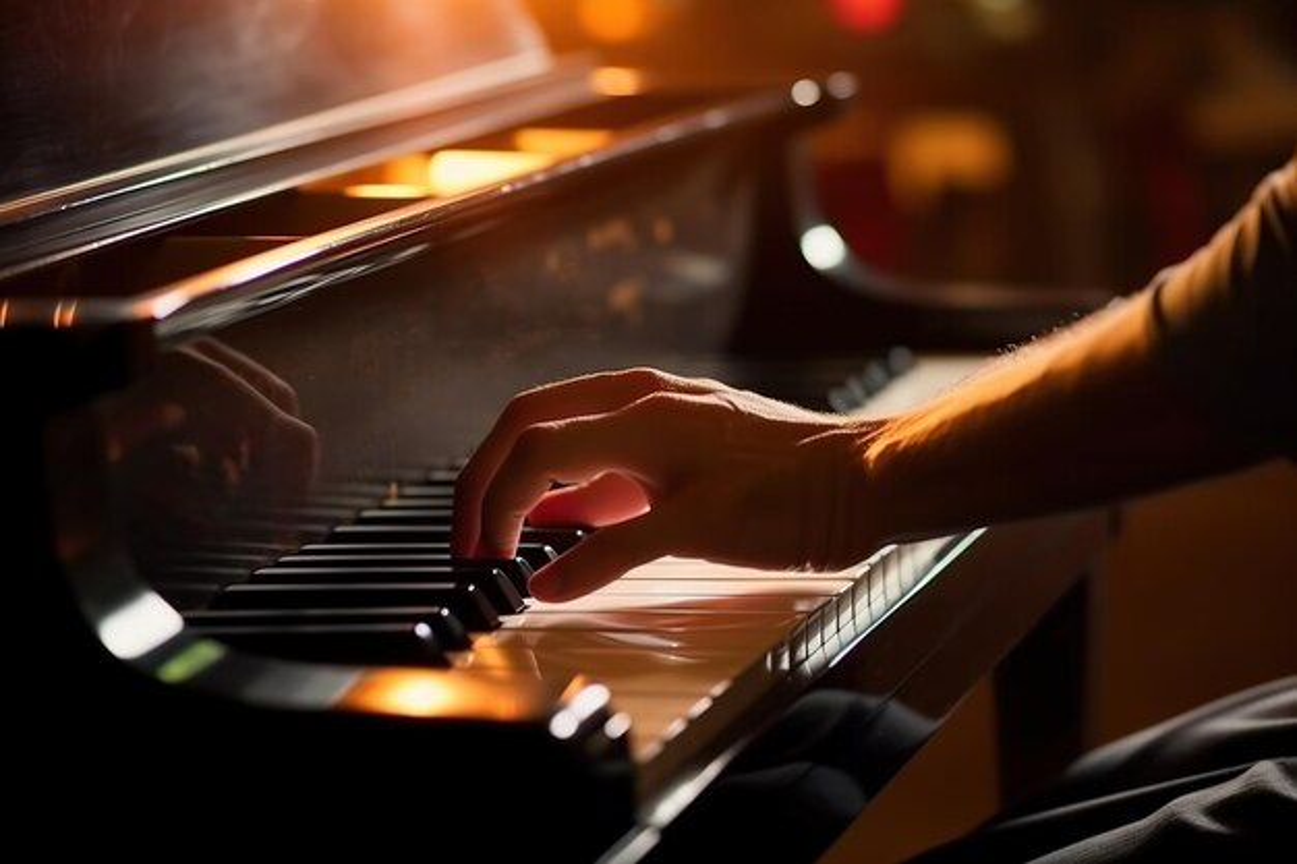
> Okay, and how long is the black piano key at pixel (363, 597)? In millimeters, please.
85 mm
